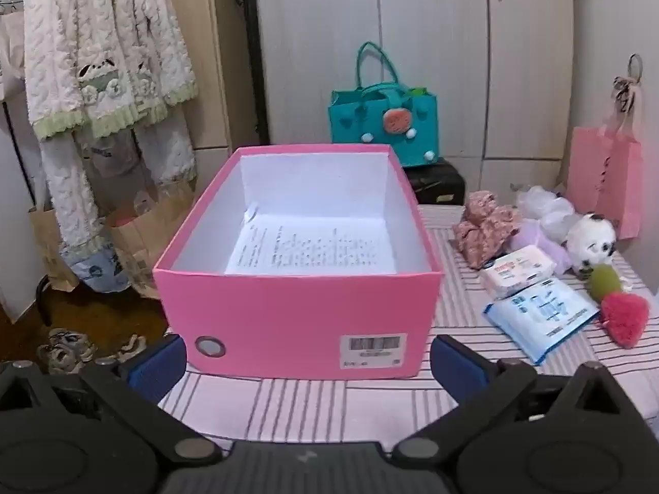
<question>The pink-rimmed white box less wide than 50 centimetres? Write 1 for yes and 0 for no.</question>
<answer>1</answer>
<question>Camera-to-fuzzy red pom-pom range? A rough figure will do. Spell it out.</question>
<answer>twenty-nine centimetres</answer>
<question>How far into the scene is the teal handbag, counting from the camera? A rough figure will do. Spell it out.</question>
<answer>ninety-two centimetres</answer>
